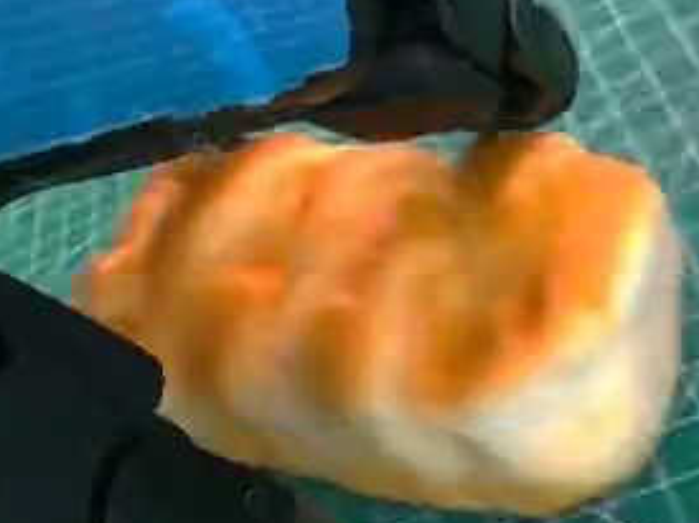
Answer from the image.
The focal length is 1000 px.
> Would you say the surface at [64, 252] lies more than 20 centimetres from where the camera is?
Yes
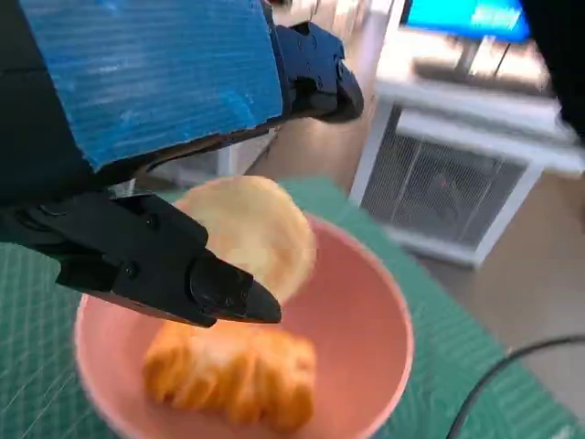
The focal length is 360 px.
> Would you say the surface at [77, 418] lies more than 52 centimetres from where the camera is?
No
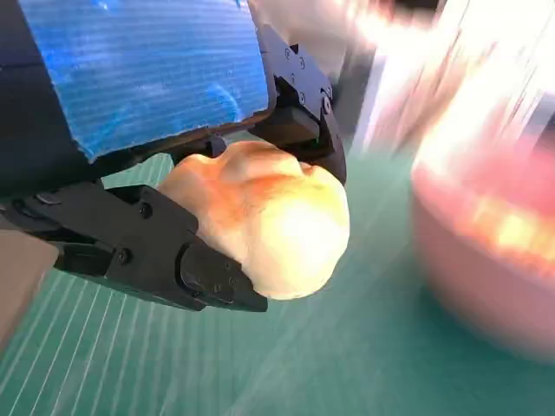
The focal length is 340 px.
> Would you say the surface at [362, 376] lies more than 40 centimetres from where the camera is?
No
